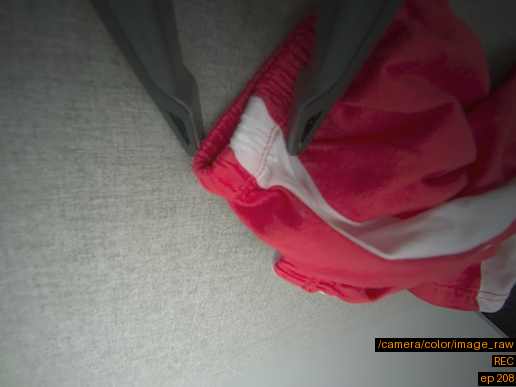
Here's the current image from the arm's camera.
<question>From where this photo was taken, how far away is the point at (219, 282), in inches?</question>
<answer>about 5.7 inches</answer>
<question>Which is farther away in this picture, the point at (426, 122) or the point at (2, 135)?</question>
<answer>the point at (426, 122)</answer>
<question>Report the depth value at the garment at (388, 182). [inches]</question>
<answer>about 3.5 inches</answer>
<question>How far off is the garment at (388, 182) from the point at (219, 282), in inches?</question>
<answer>about 3.9 inches</answer>
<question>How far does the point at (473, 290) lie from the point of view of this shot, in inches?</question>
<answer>about 8.7 inches</answer>
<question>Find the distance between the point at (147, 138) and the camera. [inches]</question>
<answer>about 3.4 inches</answer>
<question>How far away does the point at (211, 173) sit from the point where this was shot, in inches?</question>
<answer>about 3.6 inches</answer>
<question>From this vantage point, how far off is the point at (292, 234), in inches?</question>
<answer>about 3.7 inches</answer>
